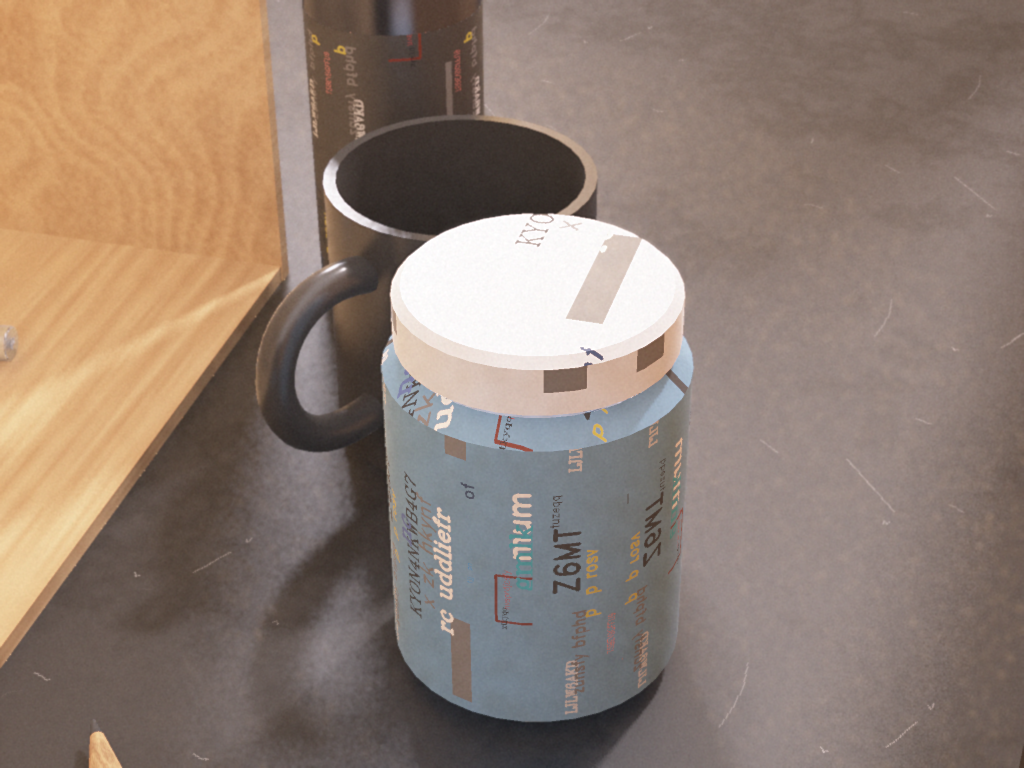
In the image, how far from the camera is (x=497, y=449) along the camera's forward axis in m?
0.38

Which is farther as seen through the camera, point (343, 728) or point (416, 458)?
point (343, 728)

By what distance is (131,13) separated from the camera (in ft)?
1.80

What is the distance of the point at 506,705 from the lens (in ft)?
1.36

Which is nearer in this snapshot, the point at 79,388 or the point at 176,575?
the point at 176,575

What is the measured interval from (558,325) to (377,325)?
0.365ft

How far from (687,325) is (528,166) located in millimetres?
82

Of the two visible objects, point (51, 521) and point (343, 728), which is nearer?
point (343, 728)

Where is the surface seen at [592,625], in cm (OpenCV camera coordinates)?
(1.8, 5.3, 40.3)

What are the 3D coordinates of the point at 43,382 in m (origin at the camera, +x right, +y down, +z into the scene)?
(-0.135, 0.000, 0.532)

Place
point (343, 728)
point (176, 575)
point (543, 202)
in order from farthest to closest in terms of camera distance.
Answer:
point (543, 202), point (176, 575), point (343, 728)

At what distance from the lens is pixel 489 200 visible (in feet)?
1.73

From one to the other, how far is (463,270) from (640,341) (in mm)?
45

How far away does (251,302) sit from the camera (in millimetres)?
568

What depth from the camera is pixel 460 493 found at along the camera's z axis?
0.39 metres

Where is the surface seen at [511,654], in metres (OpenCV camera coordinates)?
(0.000, 0.059, 0.406)

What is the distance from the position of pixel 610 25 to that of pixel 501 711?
407mm

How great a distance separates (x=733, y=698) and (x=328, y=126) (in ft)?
0.69

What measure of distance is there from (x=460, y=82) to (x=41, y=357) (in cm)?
14.7

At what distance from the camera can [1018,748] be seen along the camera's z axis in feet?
1.37

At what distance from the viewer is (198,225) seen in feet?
1.92

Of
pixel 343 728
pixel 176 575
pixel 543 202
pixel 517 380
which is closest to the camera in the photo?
pixel 517 380

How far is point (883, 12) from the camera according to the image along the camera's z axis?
0.77 m
